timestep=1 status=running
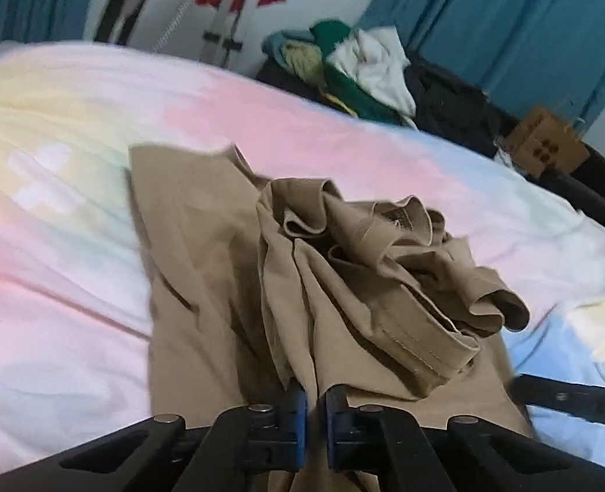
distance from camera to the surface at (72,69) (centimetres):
37.9
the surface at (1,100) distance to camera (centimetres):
30.6
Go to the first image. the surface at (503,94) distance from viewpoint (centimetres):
171.9
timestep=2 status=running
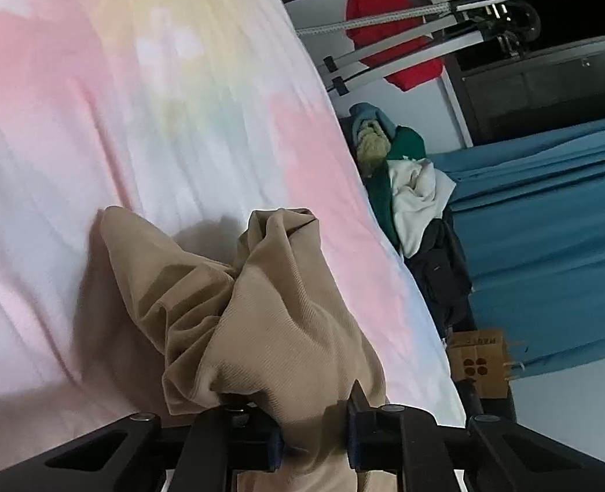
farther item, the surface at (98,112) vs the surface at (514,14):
surface at (514,14)
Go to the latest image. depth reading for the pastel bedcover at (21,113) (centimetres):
14.8
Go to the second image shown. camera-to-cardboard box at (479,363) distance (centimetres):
178.8
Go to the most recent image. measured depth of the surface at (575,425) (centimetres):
162.8
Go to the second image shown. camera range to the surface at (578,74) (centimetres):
148.0
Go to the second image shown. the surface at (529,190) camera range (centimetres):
158.5
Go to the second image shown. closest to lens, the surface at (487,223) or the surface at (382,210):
surface at (382,210)
